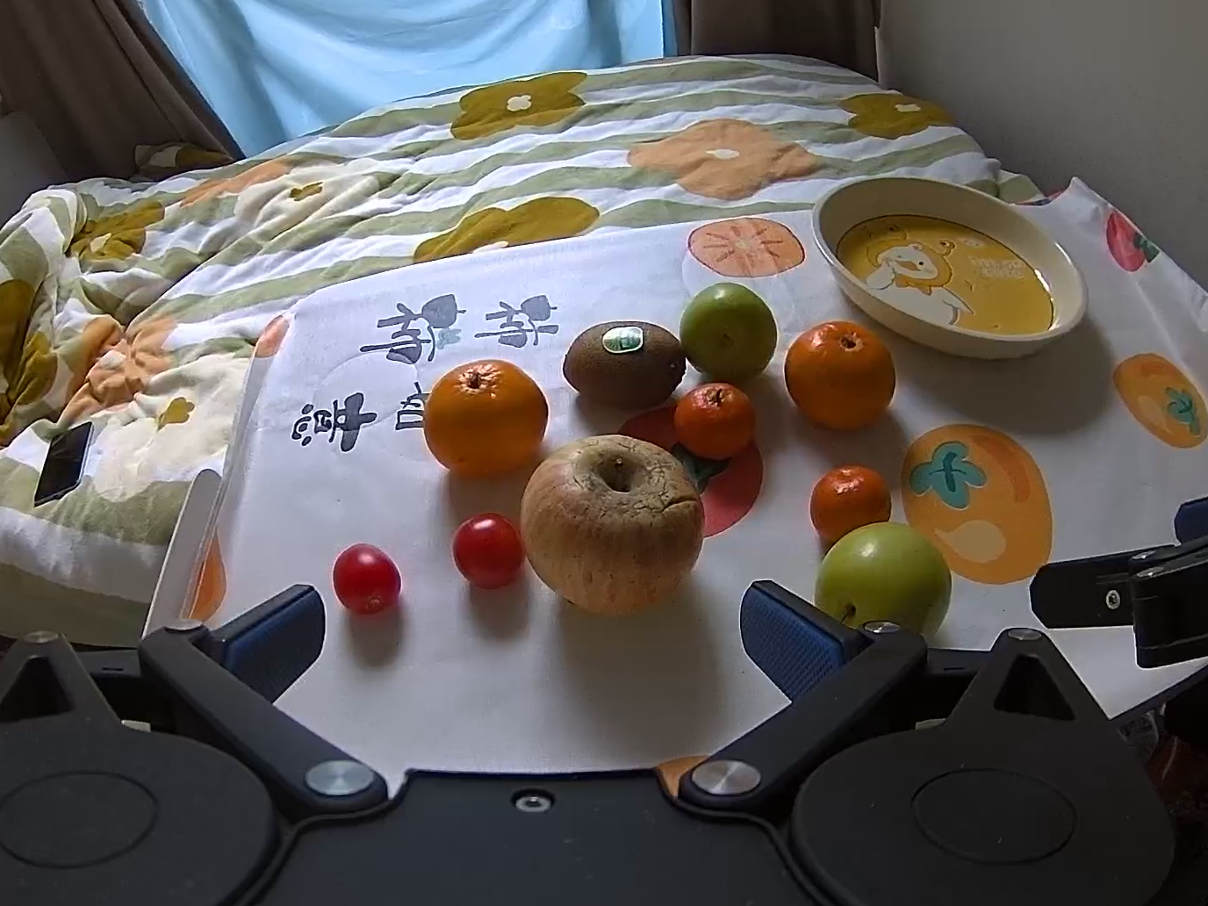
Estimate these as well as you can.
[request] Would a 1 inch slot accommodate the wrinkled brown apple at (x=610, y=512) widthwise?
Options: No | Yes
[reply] No
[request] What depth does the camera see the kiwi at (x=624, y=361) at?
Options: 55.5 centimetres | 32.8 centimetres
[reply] 32.8 centimetres
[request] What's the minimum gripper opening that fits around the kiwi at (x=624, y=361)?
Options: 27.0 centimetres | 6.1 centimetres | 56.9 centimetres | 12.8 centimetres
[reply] 6.1 centimetres
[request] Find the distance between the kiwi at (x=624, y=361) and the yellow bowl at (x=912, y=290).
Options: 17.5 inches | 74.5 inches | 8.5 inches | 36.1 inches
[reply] 8.5 inches
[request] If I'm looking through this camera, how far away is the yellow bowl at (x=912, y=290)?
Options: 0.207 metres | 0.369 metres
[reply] 0.369 metres
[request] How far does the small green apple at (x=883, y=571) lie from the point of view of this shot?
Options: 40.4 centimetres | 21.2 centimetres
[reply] 21.2 centimetres
